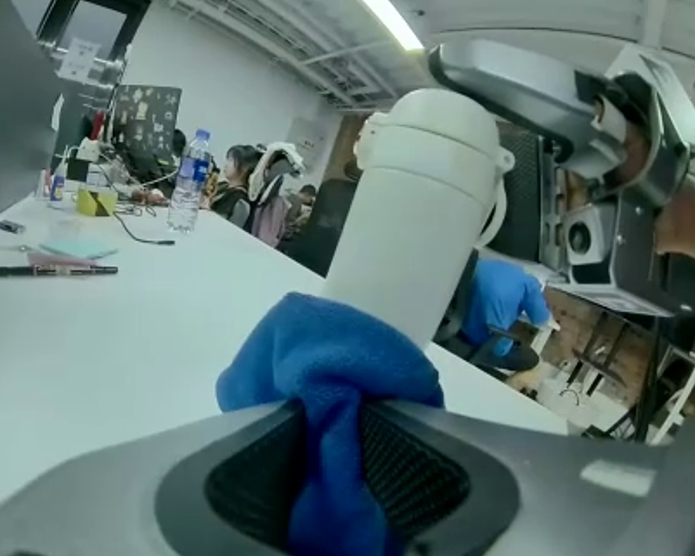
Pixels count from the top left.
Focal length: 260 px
**Question:** Which one is more in the foreground, the point at x=555, y=371 or the point at x=220, y=134?
**Answer:** point at x=555, y=371

**Question:** Please tell me the depth of the point at x=309, y=58 as seen from the camera. [feet] Roughly is fine. Just the number.
**Answer:** 9

**Question:** How far into the scene is the point at x=196, y=84, counting from the camera? [feet] Roughly is fine. Just the number.
**Answer:** 8

**Question:** Camera distance of the point at x=111, y=99? [feet] Roughly is fine. Just the number.
**Answer:** 2

**Question:** What's the depth of the point at x=323, y=241 in this frame? [feet] Roughly is fine. Just the number.
**Answer:** 4

**Question:** Give me the depth of the point at x=266, y=153. [feet] Roughly is fine. Just the number.
**Answer:** 5

